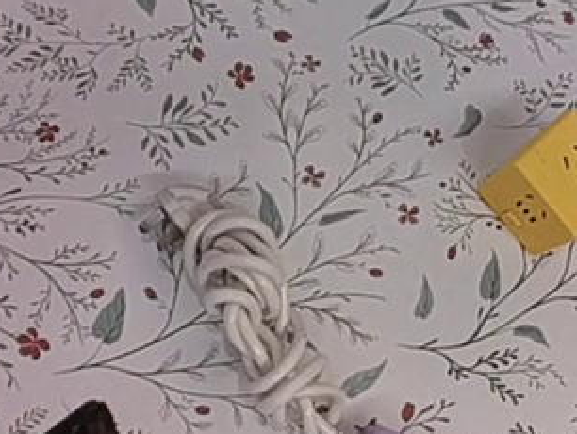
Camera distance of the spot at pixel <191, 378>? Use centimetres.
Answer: In this image, the depth of the spot at pixel <191, 378> is roughly 35.6 centimetres.
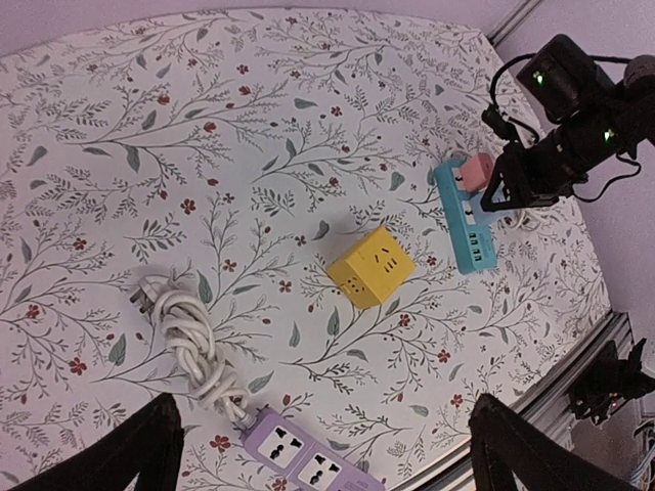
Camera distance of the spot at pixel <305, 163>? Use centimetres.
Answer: In this image, the depth of the spot at pixel <305, 163> is roughly 41.7 centimetres.
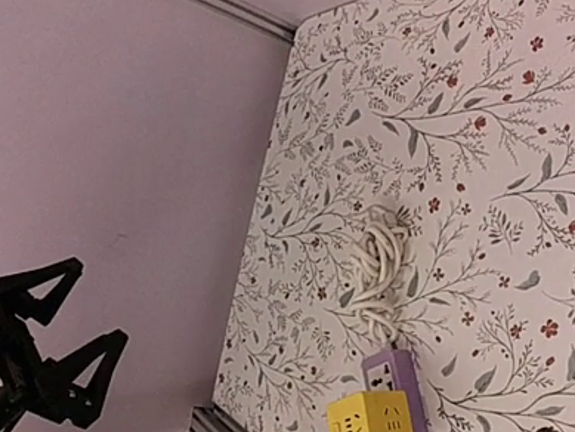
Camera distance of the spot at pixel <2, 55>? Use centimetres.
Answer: In this image, the depth of the spot at pixel <2, 55> is roughly 66.2 centimetres.
